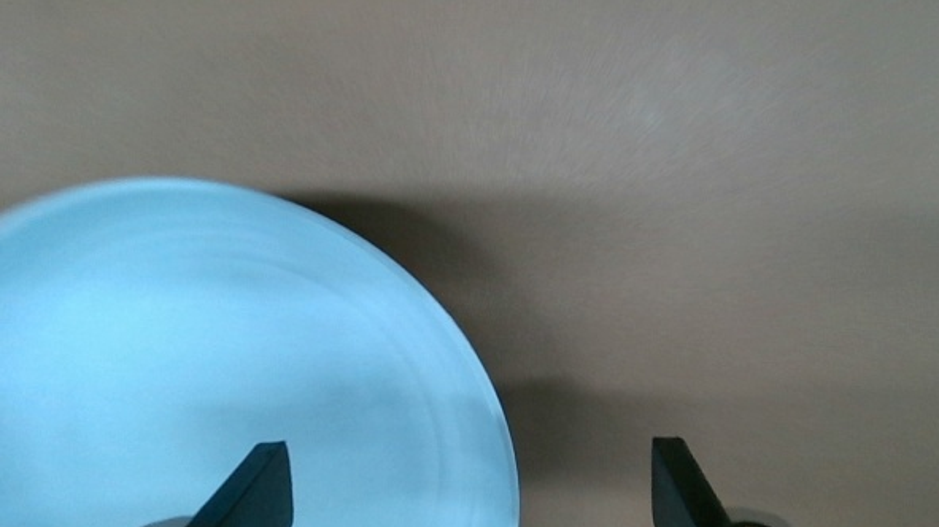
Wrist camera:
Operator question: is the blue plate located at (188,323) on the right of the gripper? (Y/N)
N.
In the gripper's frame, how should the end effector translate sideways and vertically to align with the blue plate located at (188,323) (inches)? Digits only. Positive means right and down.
[-3.8, -1.0]
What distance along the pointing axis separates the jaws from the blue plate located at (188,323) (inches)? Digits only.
1.7
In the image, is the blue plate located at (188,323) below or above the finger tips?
Above.
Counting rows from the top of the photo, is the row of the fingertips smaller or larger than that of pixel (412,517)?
Smaller.
